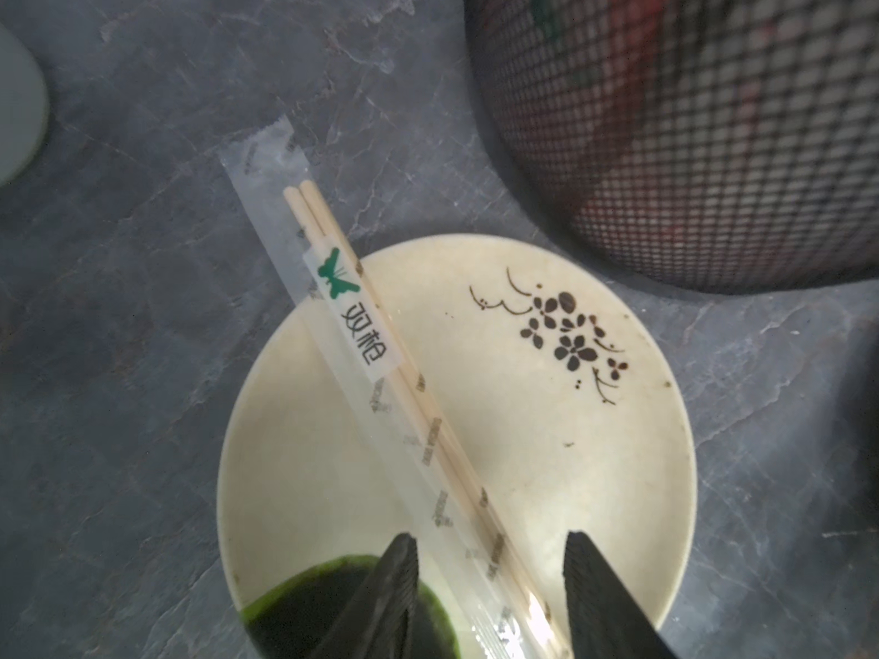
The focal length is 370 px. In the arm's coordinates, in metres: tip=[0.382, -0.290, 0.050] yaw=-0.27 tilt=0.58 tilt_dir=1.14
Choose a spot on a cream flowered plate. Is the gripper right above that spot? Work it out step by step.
Cream flowered plate: pixel (536, 438)
Spot straight below the gripper: (483, 519)
Offset right in the picture ≈ 0.022 m
Offset up in the picture ≈ 0.019 m
Picture right, in the arm's axes = (cos(yaw), sin(yaw)) = (cos(-0.27), sin(-0.27)) = (0.964, -0.267)
Picture up, in the arm's axes = (-sin(yaw), cos(yaw)) = (0.267, 0.964)
Move = offset right · picture right + offset up · picture up = 0.022 · (0.964, -0.267) + 0.019 · (0.267, 0.964) = (0.026, 0.012) m
Goal = tip + move = (0.382, -0.290) + (0.026, 0.012) = (0.408, -0.278) m
Length of the move = √(0.026² + 0.012²) = 0.029 m
Lined up (within 0.02 m)? 0.029 ≥ 0.02, so no
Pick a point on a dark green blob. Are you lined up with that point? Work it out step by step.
Dark green blob: pixel (306, 599)
Spot straight below the gripper: (483, 519)
Offset right in the picture ≈ -0.054 m
Offset up in the picture ≈ -0.024 m
Picture right, in the arm's axes = (cos(yaw), sin(yaw)) = (cos(-0.27), sin(-0.27)) = (0.964, -0.267)
Picture up, in the arm's axes = (-sin(yaw), cos(yaw)) = (0.267, 0.964)
Move = offset right · picture right + offset up · picture up = -0.054 · (0.964, -0.267) + (-0.024) · (0.267, 0.964) = (-0.058, -0.009) m
Goal = tip + move = (0.382, -0.290) + (-0.058, -0.009) = (0.324, -0.299) m
Length of the move = √((-0.058)² + (-0.009)²) = 0.059 m
Lined up (within 0.02 m)? 0.059 ≥ 0.02, so no
